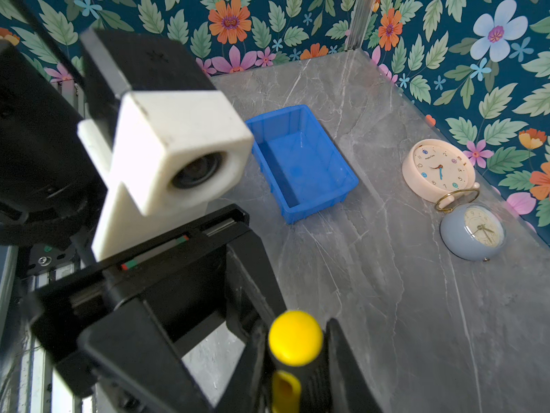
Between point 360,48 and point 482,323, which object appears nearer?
point 482,323

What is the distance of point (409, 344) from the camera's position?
12.33 inches

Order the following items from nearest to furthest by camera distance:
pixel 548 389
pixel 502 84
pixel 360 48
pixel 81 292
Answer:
pixel 81 292, pixel 548 389, pixel 502 84, pixel 360 48

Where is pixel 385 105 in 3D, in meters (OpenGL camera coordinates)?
(0.276, 0.234, -0.546)

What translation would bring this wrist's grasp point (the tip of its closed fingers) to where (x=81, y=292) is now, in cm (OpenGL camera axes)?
(-8.8, 1.4, -0.9)

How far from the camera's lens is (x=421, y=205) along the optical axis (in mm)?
415

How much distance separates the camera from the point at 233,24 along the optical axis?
56.3cm

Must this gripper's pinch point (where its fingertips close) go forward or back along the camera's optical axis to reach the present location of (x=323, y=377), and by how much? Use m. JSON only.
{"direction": "back", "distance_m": 0.032}

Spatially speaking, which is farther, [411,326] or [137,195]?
[411,326]

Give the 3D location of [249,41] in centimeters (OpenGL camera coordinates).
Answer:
(-6.5, 40.9, -60.7)

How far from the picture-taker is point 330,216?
40.2cm

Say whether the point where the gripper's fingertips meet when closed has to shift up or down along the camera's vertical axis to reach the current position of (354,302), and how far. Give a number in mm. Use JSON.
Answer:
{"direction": "down", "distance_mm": 85}

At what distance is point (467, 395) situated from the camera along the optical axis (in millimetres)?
286

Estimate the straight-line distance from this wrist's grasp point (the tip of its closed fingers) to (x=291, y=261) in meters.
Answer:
0.272

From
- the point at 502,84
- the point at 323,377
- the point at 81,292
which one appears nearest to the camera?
the point at 323,377

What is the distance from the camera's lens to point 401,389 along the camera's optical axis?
29.1 centimetres

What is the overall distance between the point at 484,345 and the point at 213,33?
30.51 inches

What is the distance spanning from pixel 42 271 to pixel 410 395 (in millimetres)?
509

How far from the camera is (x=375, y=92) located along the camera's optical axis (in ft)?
1.864

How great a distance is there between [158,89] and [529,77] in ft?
1.843

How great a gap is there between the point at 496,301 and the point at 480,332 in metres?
0.060

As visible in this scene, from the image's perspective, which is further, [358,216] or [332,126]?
[332,126]

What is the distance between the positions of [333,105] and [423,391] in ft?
1.703

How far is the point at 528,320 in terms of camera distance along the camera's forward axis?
326 mm

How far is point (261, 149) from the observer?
0.464m

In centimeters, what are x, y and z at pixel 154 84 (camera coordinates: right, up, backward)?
(-3.4, 3.3, -6.8)

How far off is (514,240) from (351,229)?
0.982 feet
